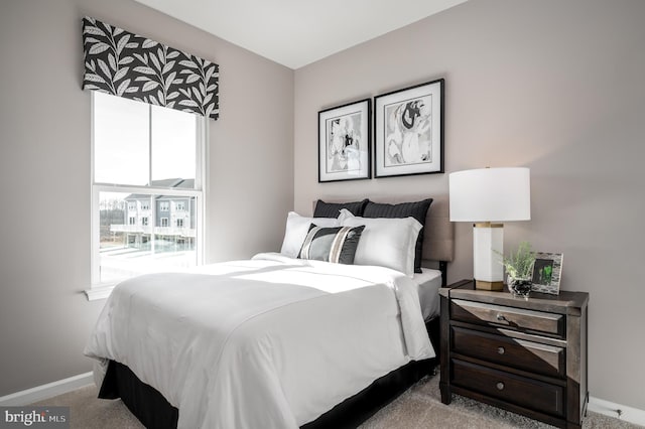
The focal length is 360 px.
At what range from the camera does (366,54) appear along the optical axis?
330cm

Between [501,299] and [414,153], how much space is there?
1.41 meters

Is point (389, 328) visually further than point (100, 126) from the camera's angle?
No

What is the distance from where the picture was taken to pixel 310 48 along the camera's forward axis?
3.47 metres

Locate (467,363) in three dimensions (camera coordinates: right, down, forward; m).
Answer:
(0.83, 0.85, 2.07)

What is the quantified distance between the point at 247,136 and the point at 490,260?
2438mm

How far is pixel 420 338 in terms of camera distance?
2023mm

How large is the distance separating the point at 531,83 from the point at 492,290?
1.39m

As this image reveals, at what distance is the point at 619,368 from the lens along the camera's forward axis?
2062mm

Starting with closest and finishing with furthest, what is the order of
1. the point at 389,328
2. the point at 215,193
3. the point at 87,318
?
the point at 389,328 < the point at 87,318 < the point at 215,193

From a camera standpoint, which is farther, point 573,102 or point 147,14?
point 147,14

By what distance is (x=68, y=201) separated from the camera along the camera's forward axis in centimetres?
238

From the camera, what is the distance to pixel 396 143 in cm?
307

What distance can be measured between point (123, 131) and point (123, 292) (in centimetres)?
134

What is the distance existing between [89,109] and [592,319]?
349 centimetres

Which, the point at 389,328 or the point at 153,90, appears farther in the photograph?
the point at 153,90

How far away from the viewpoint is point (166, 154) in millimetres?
2982

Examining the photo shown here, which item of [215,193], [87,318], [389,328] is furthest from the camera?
[215,193]

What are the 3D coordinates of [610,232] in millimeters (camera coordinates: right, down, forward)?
(1665, 102, 2090)

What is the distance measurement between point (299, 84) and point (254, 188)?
1.28m

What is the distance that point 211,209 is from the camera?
126 inches

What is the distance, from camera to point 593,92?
2143mm

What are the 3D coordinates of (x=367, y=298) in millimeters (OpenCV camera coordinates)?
(230, 431, 1851)
